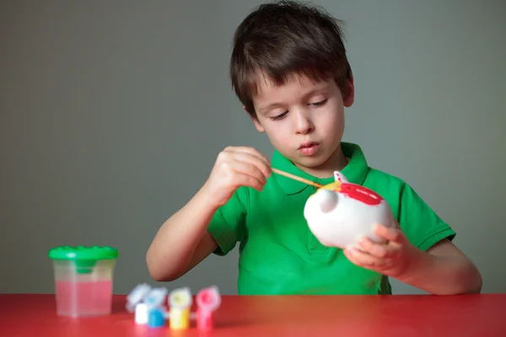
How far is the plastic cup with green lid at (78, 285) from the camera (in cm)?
148.9
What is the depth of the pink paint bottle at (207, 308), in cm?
141.0
